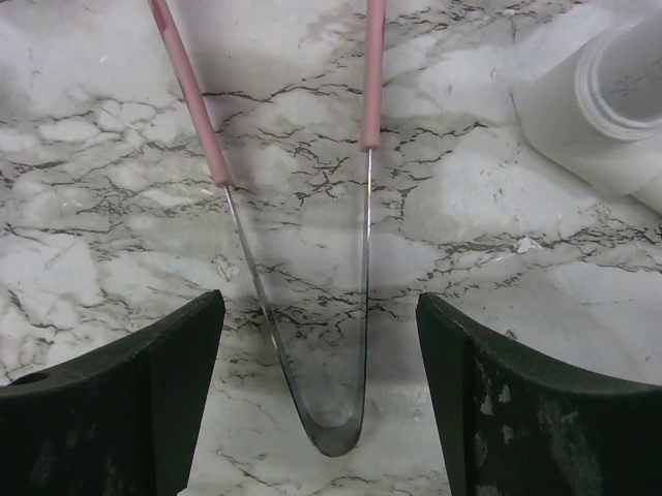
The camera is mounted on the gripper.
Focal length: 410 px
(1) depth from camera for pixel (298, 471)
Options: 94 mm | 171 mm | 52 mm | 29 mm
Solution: 171 mm
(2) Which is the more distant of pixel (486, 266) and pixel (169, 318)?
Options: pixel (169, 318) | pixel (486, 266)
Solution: pixel (486, 266)
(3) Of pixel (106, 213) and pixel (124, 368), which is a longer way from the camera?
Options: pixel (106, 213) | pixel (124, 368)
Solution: pixel (106, 213)
